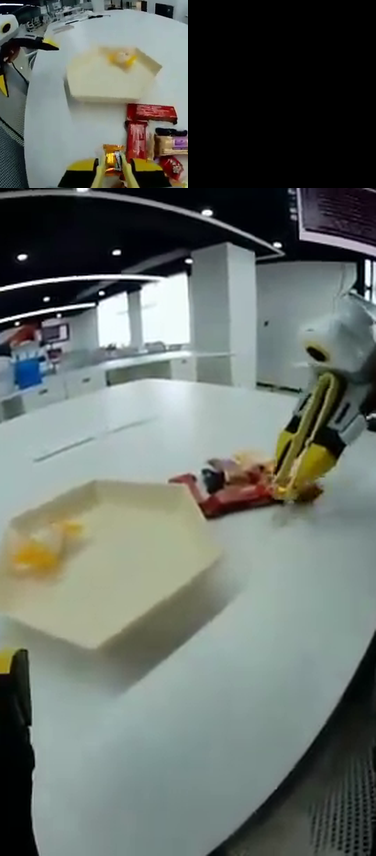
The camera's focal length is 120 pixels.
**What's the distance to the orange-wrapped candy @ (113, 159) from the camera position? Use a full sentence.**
The camera sees the orange-wrapped candy @ (113, 159) at a depth of 12.1 centimetres.

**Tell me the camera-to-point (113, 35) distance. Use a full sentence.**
In camera coordinates, point (113, 35) has a depth of 51.1 centimetres.

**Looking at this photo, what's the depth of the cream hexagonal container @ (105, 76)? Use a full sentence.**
Measured from the camera, the cream hexagonal container @ (105, 76) is 28.2 centimetres away.

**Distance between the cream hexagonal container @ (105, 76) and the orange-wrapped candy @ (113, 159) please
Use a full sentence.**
A straight line from the cream hexagonal container @ (105, 76) to the orange-wrapped candy @ (113, 159) would be 19.7 centimetres long.

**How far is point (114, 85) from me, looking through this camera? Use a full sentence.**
The distance between the lens and point (114, 85) is 25.4 centimetres.

